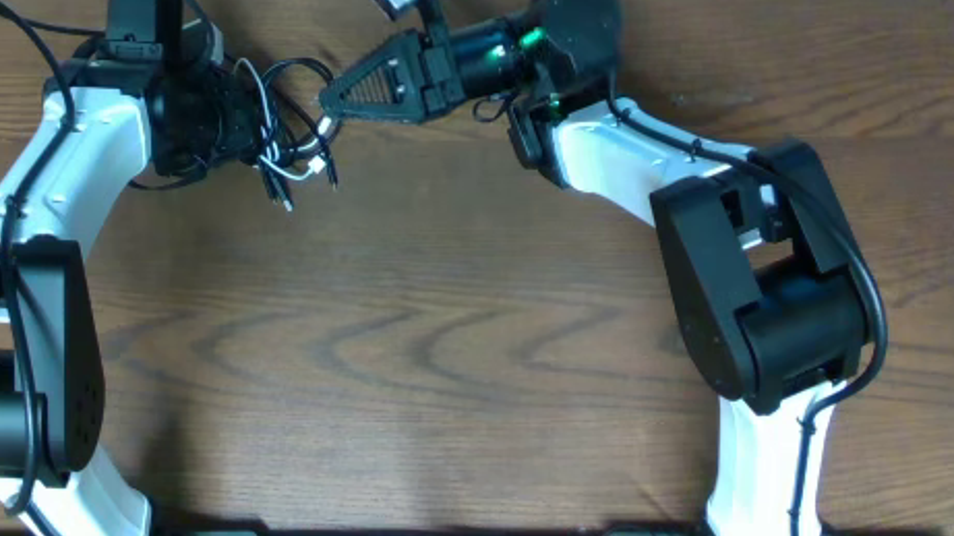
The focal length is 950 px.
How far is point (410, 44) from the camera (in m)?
0.711
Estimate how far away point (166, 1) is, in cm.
73.5
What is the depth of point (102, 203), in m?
0.582
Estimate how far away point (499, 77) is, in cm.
72.6
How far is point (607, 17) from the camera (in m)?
0.655
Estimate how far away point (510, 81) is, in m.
0.732
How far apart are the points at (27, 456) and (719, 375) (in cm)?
38.0
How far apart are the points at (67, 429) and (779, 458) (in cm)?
42.2
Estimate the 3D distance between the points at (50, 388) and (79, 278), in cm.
5.6
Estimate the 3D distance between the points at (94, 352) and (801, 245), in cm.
41.2
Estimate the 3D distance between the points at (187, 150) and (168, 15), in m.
0.114
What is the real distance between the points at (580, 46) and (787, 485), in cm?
31.6
